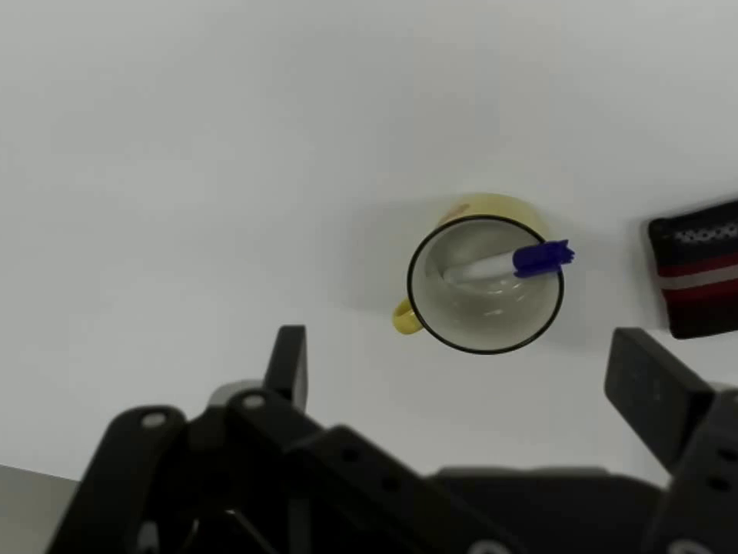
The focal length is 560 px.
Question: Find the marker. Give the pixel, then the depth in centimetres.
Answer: (541,258), 32.6cm

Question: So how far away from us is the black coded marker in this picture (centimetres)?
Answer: Can't see any black coded marker

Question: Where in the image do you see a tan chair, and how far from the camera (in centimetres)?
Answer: Not in view

